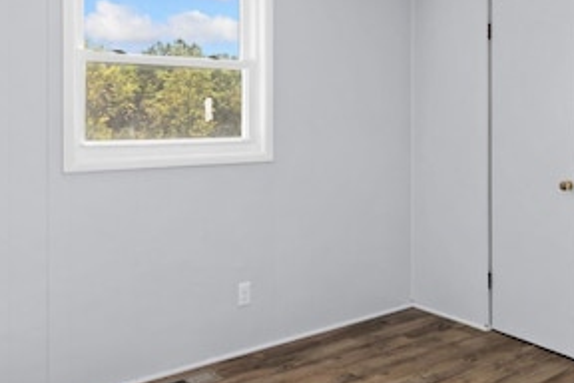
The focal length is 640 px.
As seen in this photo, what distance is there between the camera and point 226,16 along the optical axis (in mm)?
3650

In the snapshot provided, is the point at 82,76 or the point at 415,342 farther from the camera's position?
the point at 415,342

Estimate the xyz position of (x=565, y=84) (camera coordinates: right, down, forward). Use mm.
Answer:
(1586, -610, 3546)

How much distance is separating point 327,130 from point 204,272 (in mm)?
1184

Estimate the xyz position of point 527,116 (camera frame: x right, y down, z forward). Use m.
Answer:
(1.45, -0.45, 3.78)

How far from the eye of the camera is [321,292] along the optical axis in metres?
4.15

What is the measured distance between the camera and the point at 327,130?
13.3 feet

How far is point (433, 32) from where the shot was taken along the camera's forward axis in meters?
4.27

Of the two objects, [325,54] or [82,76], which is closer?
[82,76]

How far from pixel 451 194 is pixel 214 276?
5.57 feet

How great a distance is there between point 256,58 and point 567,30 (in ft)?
5.87

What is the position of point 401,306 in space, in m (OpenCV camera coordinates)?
(0.81, 0.79, 4.58)

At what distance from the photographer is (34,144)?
300 centimetres

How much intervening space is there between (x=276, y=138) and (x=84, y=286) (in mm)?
1350

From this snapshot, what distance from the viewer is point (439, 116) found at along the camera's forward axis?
429 cm

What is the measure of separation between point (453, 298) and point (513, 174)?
973mm

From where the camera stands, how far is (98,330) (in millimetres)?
3281

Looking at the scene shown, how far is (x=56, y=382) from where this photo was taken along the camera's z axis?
3.18 metres

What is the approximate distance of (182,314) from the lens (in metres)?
3.56

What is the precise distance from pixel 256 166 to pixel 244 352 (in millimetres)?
1069

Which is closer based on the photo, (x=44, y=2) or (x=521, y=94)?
(x=44, y=2)
